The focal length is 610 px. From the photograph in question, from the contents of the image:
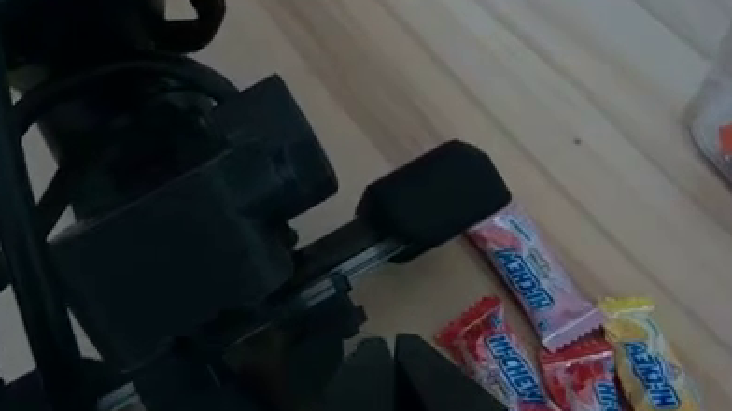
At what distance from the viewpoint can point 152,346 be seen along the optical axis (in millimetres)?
125

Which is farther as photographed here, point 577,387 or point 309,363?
point 577,387

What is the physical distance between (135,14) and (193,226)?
2.32 inches

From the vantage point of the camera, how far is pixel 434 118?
0.28 metres

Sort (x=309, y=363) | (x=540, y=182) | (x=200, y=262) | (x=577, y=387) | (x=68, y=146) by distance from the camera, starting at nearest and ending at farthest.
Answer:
(x=200, y=262)
(x=68, y=146)
(x=309, y=363)
(x=577, y=387)
(x=540, y=182)

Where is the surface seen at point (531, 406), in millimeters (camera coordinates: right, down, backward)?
(56, 69, -207)

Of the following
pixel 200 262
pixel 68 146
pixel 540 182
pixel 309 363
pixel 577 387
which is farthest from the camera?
pixel 540 182

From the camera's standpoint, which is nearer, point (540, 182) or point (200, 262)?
point (200, 262)

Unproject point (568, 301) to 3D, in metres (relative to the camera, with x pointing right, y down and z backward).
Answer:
(0.073, 0.035, -0.226)

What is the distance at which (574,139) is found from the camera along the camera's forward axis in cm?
27.1

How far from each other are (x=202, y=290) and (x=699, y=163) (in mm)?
221

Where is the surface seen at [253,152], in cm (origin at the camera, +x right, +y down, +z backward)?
(-2.5, -1.1, -13.1)

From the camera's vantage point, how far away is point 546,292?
0.748ft

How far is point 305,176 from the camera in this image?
0.14 metres

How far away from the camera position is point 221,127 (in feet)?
0.48

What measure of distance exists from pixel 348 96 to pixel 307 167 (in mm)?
153

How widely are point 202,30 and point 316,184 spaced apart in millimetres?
70

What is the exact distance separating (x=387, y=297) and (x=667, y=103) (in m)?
0.15

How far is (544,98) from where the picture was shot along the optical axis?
0.28 metres

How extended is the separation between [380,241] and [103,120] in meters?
0.09

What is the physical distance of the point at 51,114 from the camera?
0.15 metres

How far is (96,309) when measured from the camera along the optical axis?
0.399ft
